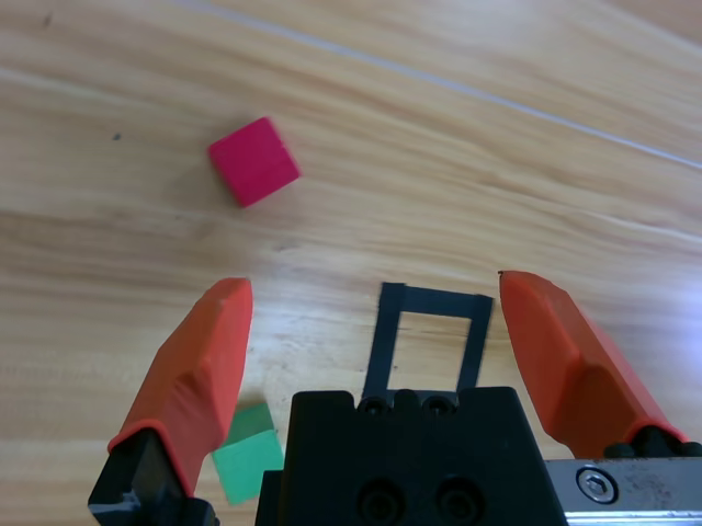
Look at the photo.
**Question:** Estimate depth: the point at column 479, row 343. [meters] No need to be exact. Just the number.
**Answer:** 0.36

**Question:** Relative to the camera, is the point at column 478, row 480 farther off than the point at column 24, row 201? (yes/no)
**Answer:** no

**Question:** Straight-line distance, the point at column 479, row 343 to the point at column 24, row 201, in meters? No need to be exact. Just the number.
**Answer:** 0.33

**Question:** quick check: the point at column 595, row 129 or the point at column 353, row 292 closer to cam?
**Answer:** point at column 353, row 292

